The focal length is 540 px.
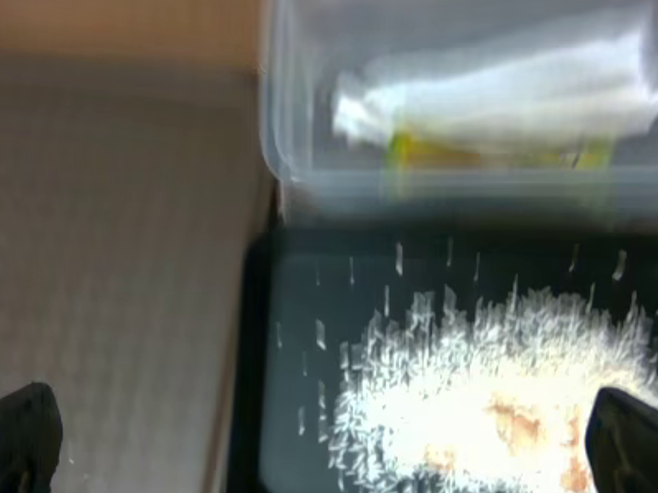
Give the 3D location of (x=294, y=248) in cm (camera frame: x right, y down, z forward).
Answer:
(-2.2, 0.1, 34.2)

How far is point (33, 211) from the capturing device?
1.189 feet

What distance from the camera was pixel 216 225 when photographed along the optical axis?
0.352 metres

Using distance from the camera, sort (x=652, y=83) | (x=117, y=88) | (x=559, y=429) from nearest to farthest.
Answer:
(x=559, y=429)
(x=652, y=83)
(x=117, y=88)

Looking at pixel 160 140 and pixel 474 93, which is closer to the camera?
pixel 474 93

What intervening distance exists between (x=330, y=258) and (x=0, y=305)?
0.221 meters

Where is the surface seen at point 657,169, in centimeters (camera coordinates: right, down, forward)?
(18.9, -4.5, 31.0)

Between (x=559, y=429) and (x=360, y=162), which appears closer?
(x=559, y=429)

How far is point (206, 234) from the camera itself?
35.1 centimetres

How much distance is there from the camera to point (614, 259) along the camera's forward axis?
32.9 cm

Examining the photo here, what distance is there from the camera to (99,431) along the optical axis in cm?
32.6

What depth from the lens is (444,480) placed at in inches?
12.09

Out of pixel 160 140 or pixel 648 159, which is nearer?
pixel 648 159

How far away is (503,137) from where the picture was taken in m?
0.331

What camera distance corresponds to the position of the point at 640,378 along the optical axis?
31.2 cm

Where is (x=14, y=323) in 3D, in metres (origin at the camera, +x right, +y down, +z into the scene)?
(-0.207, 0.051, 0.345)

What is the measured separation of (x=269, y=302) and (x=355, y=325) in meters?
0.055

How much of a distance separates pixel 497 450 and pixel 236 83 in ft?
0.950

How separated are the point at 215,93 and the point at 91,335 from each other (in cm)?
18.3

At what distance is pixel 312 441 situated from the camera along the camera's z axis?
0.318 metres

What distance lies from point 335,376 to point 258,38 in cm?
24.5

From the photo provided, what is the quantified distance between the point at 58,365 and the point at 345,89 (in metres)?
0.257

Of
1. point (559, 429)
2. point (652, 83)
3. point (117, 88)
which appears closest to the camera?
point (559, 429)
